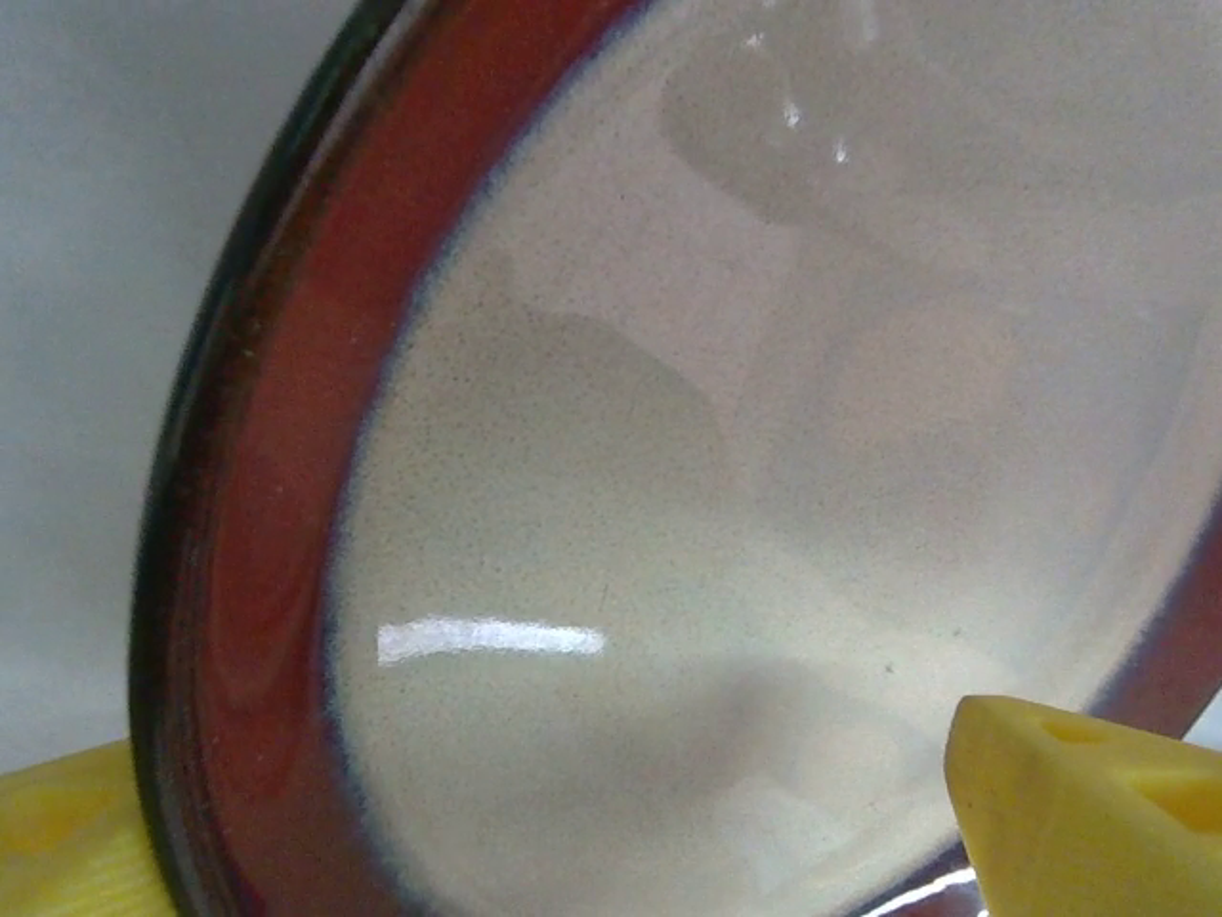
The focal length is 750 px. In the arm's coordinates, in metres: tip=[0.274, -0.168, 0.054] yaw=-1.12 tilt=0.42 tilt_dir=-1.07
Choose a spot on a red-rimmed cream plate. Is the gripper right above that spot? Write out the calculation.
Red-rimmed cream plate: pixel (764, 478)
Spot straight below the gripper: (555, 623)
Offset right in the image ≈ 0.039 m
Offset up in the image ≈ 0.016 m
Image right, in the arm's axes = (cos(yaw), sin(yaw)) = (cos(-1.12), sin(-1.12)) = (0.436, -0.900)
Image up, in the arm's axes = (-sin(yaw), cos(yaw)) = (0.900, 0.436)
Move = offset right * image right + offset up * image up = 0.039 * (0.436, -0.900) + 0.016 * (0.900, 0.436) = (0.031, -0.028) m
Target = tip + move = (0.274, -0.168) + (0.031, -0.028) = (0.305, -0.196) m
Length of the move = sqrt(0.031^2 + (-0.028)^2) = 0.042 m
Lined up (within 0.02 m)? 0.042 >= 0.02, so no
